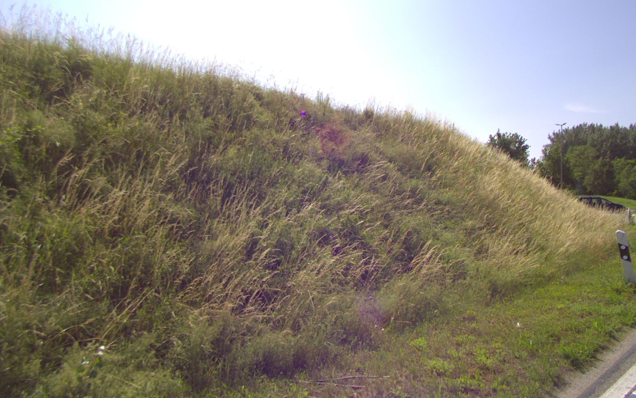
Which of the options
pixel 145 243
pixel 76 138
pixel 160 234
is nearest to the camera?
pixel 145 243

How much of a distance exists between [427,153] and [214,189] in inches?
326

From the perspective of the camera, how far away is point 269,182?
7.79 m

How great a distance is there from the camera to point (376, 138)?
13468 millimetres

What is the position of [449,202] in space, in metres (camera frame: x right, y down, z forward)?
(3.47, 0.09, 10.66)

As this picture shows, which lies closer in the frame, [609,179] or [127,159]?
[127,159]

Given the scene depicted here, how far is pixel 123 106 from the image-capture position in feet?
26.1

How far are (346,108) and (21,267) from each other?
1044 centimetres

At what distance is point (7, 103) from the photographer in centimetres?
556

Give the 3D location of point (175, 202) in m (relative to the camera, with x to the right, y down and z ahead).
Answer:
(-2.09, 0.05, 5.98)

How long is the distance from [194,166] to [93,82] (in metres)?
2.74

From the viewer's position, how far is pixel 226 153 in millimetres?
7515

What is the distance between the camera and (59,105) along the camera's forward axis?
730 cm

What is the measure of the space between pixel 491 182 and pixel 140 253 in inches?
467

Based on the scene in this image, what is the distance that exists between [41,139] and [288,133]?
195 inches

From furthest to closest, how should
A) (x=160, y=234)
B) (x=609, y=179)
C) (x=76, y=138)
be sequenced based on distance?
(x=609, y=179), (x=76, y=138), (x=160, y=234)

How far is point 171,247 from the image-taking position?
507 centimetres

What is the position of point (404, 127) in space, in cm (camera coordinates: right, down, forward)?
(333, -265, 1547)

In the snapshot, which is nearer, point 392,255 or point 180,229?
point 180,229

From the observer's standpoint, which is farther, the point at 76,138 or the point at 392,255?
the point at 392,255

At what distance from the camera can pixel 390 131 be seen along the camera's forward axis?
13463 millimetres

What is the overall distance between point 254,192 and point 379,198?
2629 mm

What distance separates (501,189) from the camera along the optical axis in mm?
13814
